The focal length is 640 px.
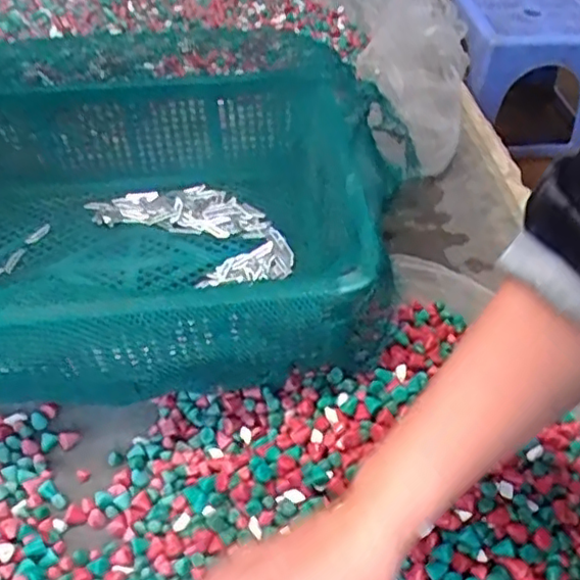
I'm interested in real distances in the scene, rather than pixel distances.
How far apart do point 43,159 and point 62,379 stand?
44.2 centimetres

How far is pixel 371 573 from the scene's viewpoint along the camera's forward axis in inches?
14.22

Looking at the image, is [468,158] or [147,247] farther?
[468,158]

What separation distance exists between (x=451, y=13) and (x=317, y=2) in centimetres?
27.9

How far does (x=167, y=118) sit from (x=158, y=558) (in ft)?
1.768

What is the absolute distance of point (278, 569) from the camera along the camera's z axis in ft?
1.220

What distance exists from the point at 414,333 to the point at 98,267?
0.359 m

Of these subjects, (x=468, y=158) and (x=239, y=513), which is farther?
(x=468, y=158)

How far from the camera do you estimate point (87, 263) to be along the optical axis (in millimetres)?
735

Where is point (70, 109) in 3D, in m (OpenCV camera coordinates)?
(-0.279, -0.230, 0.843)

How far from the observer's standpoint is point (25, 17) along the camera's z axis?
43.18 inches

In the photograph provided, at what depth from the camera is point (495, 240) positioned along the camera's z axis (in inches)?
29.86

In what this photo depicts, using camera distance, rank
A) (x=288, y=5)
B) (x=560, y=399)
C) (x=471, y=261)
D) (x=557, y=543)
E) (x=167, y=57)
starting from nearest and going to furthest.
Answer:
1. (x=560, y=399)
2. (x=557, y=543)
3. (x=471, y=261)
4. (x=167, y=57)
5. (x=288, y=5)

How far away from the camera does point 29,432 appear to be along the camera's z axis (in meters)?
0.579

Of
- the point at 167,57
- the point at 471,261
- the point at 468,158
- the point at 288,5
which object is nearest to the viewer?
the point at 471,261

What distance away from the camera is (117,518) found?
0.521m

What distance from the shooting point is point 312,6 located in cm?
125.1

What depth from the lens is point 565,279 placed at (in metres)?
0.341

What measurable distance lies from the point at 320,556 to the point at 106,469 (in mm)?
259

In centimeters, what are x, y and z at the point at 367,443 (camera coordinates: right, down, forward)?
(6.2, 12.4, 51.1)

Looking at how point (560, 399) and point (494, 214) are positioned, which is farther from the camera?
point (494, 214)

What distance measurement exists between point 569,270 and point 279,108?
1.816ft

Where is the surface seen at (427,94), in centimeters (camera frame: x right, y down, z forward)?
(19.6, -27.8, 90.9)
